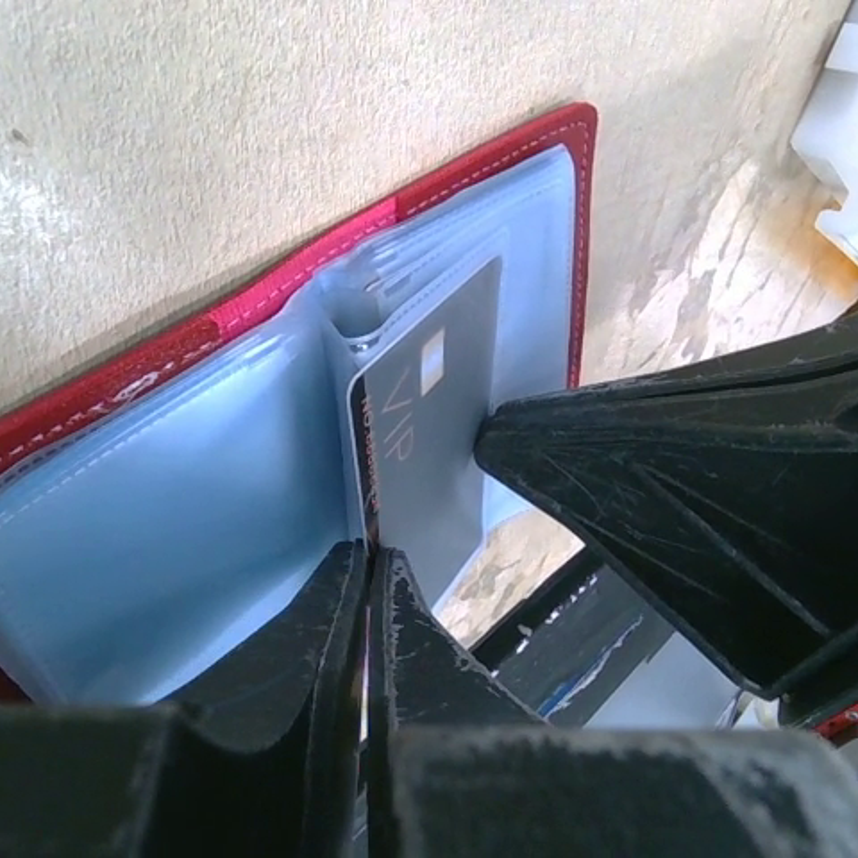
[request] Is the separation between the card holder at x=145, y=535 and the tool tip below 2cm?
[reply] no
